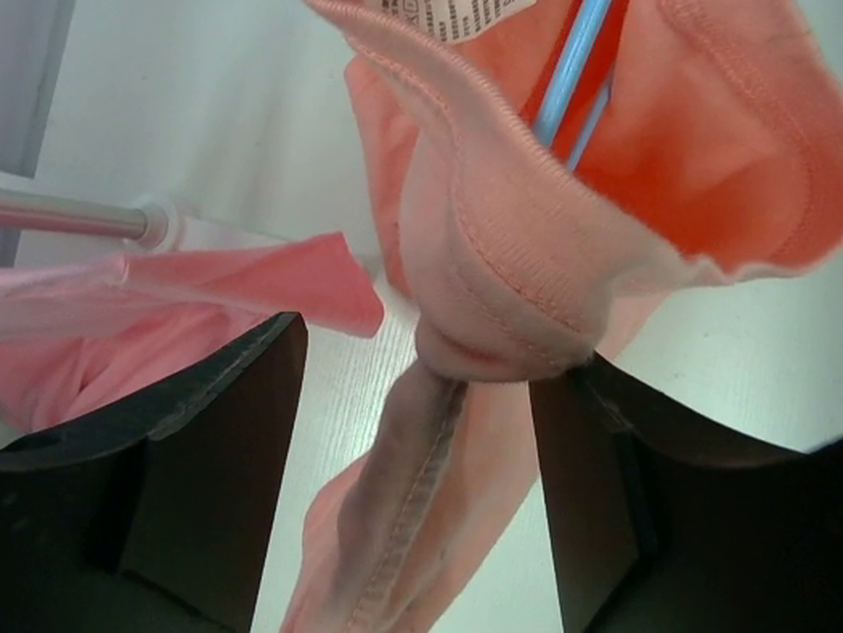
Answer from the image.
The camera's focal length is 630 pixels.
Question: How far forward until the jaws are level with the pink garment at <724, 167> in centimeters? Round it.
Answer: 4

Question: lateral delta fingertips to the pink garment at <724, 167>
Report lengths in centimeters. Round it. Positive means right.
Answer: 8

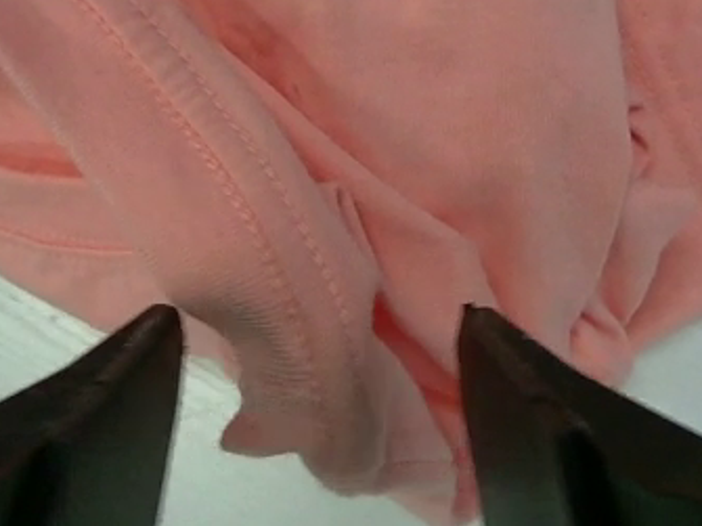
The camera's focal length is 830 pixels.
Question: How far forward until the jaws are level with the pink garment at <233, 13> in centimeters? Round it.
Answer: 6

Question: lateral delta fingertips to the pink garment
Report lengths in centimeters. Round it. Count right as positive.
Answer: -2

